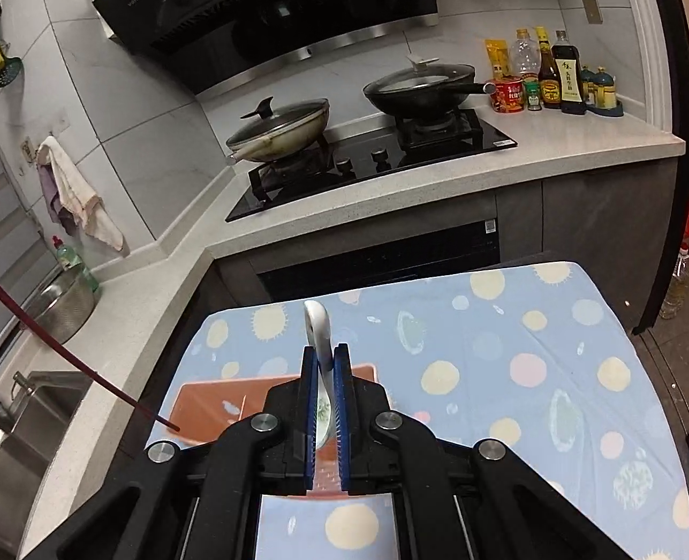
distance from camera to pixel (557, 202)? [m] 0.638 m.
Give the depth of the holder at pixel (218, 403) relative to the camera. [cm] I'd say 29.1 cm.
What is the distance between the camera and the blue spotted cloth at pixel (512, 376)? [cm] That's 33.7 cm.
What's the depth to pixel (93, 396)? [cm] Around 42.9 cm.
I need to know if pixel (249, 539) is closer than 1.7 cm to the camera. no
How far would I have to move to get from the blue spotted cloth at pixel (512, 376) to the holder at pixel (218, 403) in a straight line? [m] Best guess: 0.320 m.
